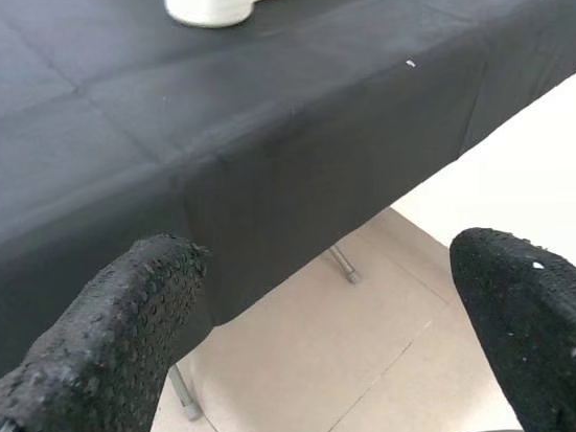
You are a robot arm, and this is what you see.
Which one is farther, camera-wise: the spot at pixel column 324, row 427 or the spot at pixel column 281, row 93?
Between the spot at pixel column 324, row 427 and the spot at pixel column 281, row 93, the object deeper in the scene is the spot at pixel column 324, row 427.
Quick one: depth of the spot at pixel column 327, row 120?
The distance from the camera to the spot at pixel column 327, row 120 is 0.24 meters.
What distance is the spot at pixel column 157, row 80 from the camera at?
In this image, the depth of the spot at pixel column 157, row 80 is roughly 0.24 meters.
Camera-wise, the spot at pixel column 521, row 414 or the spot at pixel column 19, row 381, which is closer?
Between the spot at pixel column 521, row 414 and the spot at pixel column 19, row 381, the one more in the foreground is the spot at pixel column 19, row 381.
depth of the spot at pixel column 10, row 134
In camera coordinates, the spot at pixel column 10, row 134 has a depth of 0.20 meters.
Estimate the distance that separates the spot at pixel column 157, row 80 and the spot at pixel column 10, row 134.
The 3D distance between the spot at pixel column 157, row 80 and the spot at pixel column 10, row 134 comes to 0.08 meters.
